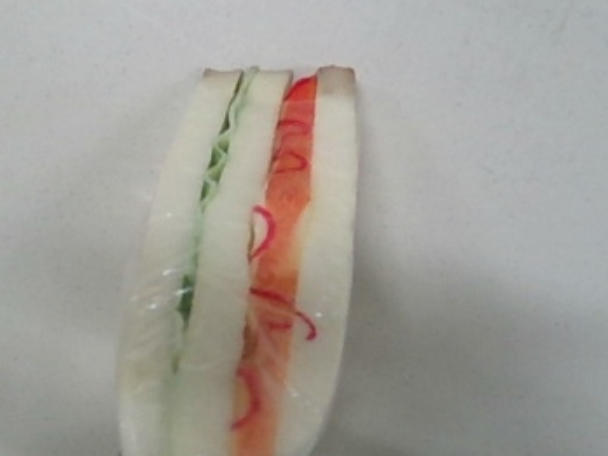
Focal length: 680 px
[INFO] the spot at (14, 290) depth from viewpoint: 215 mm.
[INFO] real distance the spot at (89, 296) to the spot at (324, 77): 101 mm.
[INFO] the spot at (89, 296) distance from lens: 216 mm.
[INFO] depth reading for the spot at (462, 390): 222 mm.
